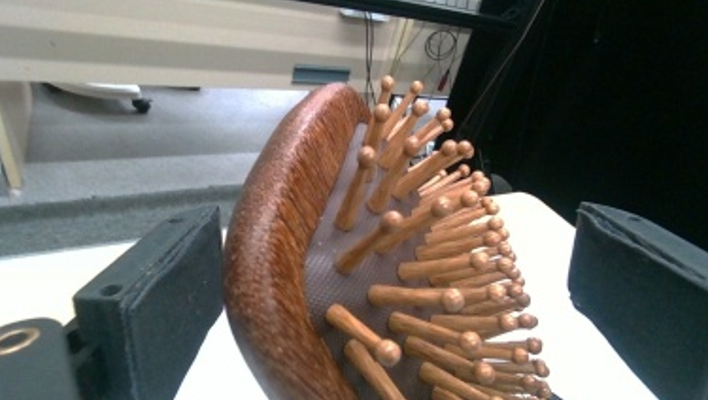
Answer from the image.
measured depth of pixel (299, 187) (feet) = 0.2
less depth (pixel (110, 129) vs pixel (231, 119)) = pixel (110, 129)
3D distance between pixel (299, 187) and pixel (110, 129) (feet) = 5.7
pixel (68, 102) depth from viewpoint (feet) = 5.2
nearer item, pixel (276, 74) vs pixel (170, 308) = pixel (170, 308)
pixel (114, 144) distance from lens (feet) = 4.8
